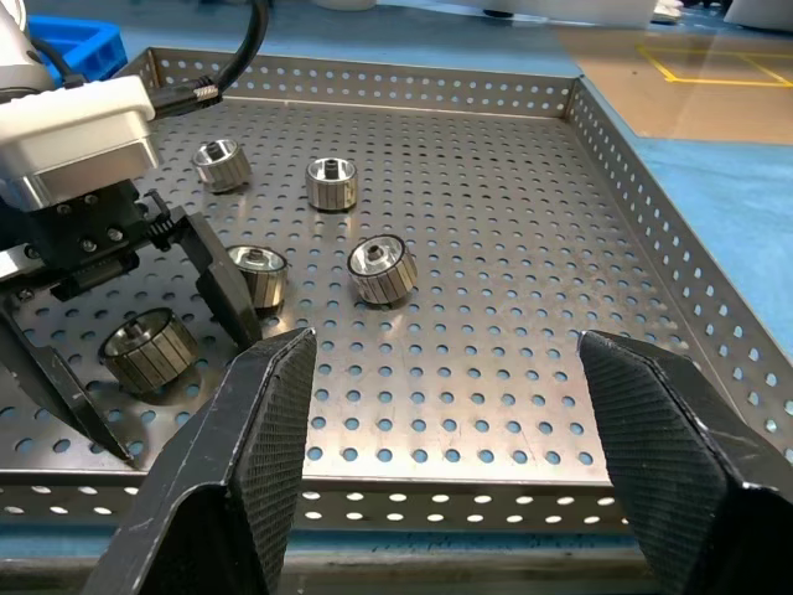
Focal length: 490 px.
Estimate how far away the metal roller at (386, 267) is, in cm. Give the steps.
True size ≈ 3.4 cm
Edge pixels: (355, 283), (410, 255)
Size in pixels = √((410 - 355)² + (283 - 255)²) = 62 px
Distance = focal length · true size / size in pixels = 490 · 3.4 / 62 = 26.9 cm
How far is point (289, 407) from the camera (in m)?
0.081
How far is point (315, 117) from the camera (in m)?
0.442
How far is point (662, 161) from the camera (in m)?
0.418
